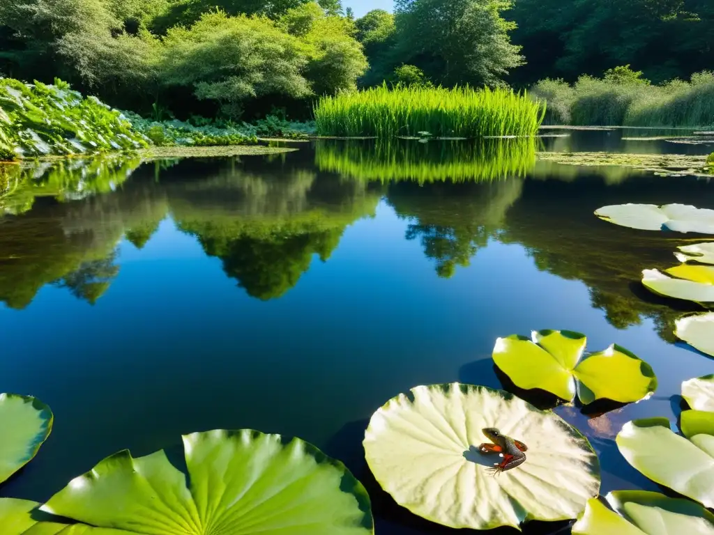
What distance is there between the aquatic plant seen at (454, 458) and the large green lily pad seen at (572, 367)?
0.271 metres
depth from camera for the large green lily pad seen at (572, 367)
0.888 metres
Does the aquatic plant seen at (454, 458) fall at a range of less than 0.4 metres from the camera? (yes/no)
No
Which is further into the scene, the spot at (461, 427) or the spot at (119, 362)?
The spot at (119, 362)
